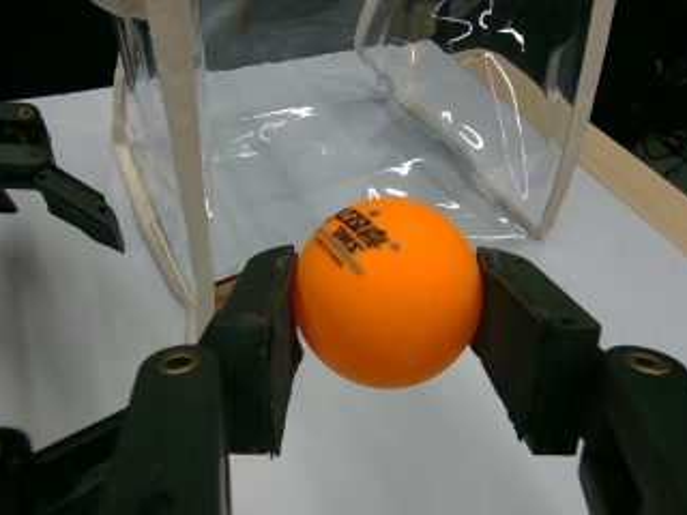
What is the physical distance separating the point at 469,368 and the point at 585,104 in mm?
170

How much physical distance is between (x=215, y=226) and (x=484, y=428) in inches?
8.04

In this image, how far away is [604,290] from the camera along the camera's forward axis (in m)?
0.31

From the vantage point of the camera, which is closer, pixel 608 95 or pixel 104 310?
pixel 104 310

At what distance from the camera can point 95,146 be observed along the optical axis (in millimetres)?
349

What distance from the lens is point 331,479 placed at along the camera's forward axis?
0.717 feet

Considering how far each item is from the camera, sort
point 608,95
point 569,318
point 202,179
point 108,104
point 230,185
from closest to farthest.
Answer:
point 569,318
point 202,179
point 230,185
point 108,104
point 608,95

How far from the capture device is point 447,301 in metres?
0.07

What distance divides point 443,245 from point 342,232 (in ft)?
0.05

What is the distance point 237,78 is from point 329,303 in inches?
15.90

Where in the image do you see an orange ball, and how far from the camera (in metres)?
(387, 290), 0.069 metres

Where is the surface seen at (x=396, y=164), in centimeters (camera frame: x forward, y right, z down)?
(37.1, 4.2, -7.4)

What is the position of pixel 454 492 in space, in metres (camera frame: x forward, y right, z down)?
(0.220, 0.052, 0.111)

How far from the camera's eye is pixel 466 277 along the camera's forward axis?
0.08m

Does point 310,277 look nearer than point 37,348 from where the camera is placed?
Yes

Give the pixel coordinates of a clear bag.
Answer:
[344, 129]

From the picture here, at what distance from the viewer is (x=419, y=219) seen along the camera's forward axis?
0.250 ft

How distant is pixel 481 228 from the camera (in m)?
0.34

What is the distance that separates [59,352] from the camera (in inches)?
9.61
